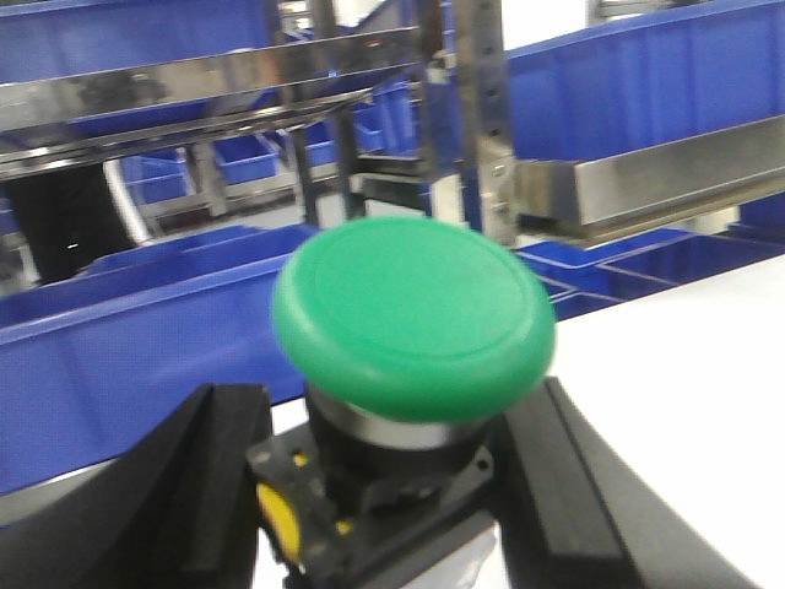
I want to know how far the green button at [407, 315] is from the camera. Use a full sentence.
The distance from the camera to the green button at [407, 315] is 0.074 m.

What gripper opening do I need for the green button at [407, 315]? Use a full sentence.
The width across the green button at [407, 315] works out to 0.036 m.

